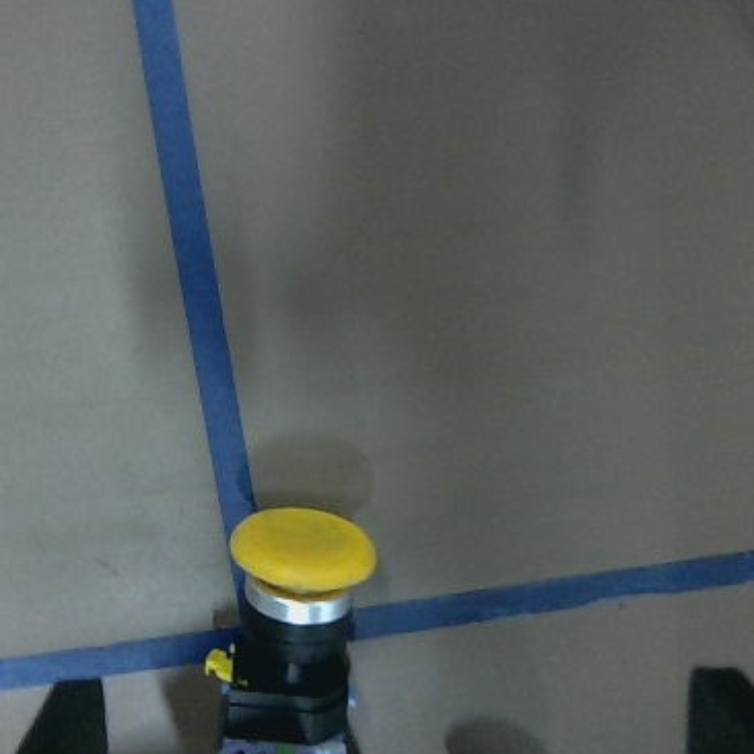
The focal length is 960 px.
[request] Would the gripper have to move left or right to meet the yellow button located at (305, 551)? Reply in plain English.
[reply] To bring the tool in line with the yellow button located at (305, 551), nudge it left.
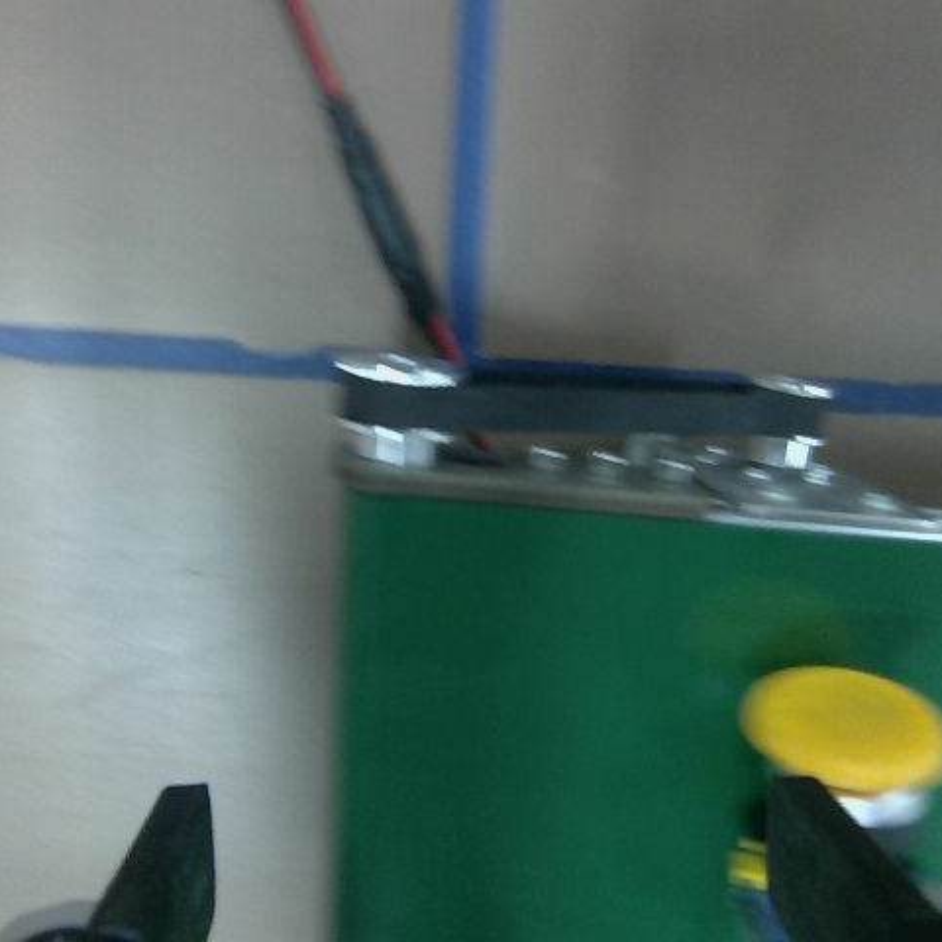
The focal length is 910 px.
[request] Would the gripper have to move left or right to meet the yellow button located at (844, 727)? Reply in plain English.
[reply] To bring the tool in line with the yellow button located at (844, 727), nudge it right.
